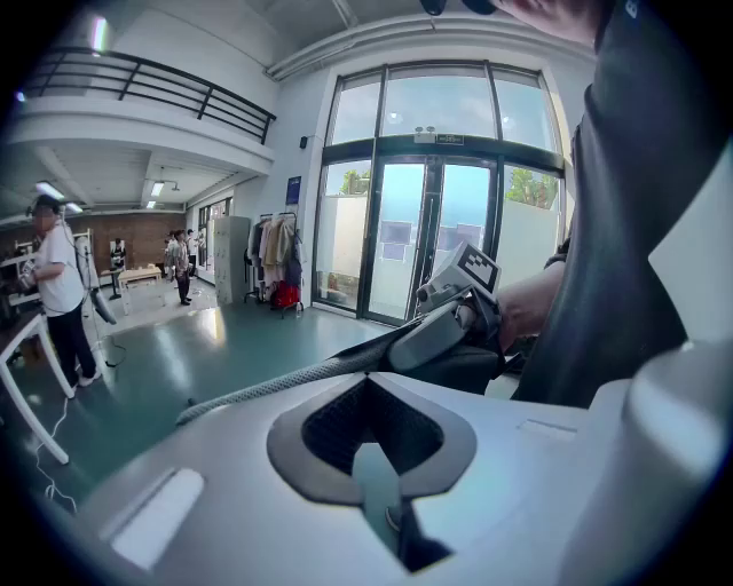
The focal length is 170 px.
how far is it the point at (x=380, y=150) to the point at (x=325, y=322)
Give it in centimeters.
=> 245.4 cm
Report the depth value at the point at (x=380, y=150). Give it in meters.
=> 1.924 m
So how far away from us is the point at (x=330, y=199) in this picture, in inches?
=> 94.7 in
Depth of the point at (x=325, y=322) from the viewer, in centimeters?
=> 233.7 cm
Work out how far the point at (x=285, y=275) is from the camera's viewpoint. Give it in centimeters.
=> 225.8 cm
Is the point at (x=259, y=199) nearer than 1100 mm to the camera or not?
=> No
